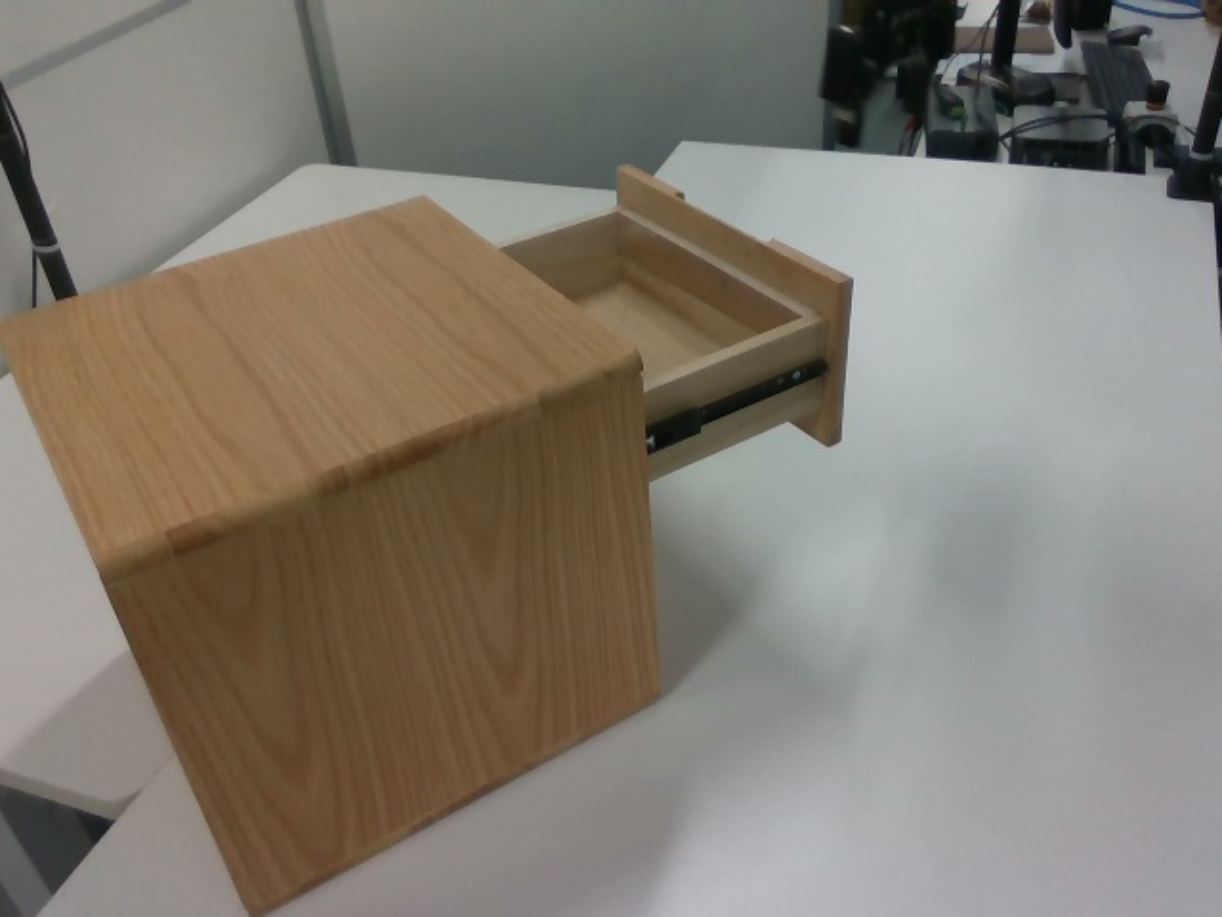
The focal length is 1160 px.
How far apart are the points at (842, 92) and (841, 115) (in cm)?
3.6
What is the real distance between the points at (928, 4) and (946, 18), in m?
0.077
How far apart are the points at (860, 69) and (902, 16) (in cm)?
5.3
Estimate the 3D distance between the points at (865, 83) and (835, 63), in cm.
3.4
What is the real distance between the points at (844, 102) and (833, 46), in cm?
4.5
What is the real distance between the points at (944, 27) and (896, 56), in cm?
6.6
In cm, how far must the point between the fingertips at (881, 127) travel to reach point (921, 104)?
4.6
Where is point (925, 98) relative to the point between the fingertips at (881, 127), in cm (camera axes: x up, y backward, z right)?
2.7, -0.5, 4.0
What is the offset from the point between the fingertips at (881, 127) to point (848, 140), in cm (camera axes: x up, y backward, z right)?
-2.2, 3.6, -3.6
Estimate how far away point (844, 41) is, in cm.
94.3
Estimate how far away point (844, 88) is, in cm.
95.8
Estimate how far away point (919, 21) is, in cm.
98.3
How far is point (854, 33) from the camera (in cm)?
93.7
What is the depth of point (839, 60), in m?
0.954
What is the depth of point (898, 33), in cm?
96.2
